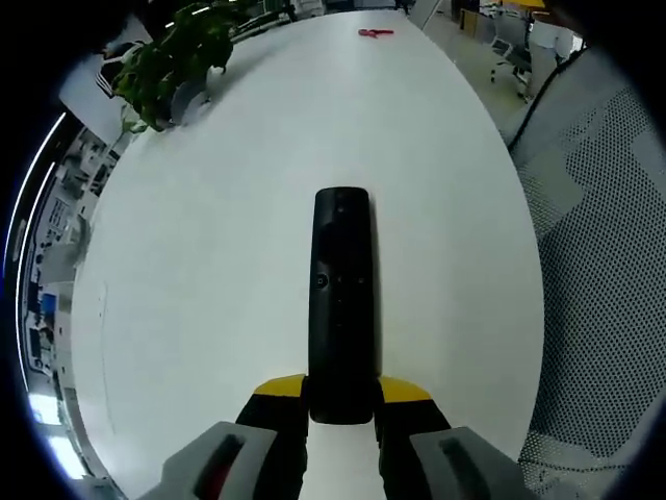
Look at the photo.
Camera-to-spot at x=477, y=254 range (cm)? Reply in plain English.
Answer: In camera coordinates, the spot at x=477, y=254 has a depth of 13 centimetres.
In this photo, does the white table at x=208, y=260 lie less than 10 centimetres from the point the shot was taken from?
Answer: nope
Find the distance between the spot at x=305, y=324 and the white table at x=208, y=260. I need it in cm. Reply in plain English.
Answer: Taking depth into account, the spot at x=305, y=324 and the white table at x=208, y=260 are 11 centimetres apart.
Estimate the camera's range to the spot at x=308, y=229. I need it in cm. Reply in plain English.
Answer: The camera sees the spot at x=308, y=229 at a depth of 16 centimetres.
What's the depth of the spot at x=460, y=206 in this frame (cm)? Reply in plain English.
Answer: In camera coordinates, the spot at x=460, y=206 has a depth of 14 centimetres.
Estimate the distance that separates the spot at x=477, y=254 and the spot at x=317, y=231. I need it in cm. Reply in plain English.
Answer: The spot at x=317, y=231 lies at a distance from the spot at x=477, y=254 of about 11 centimetres.
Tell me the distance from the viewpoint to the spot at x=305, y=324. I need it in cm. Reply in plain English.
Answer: Along the camera's viewing axis, the spot at x=305, y=324 is 14 centimetres out.
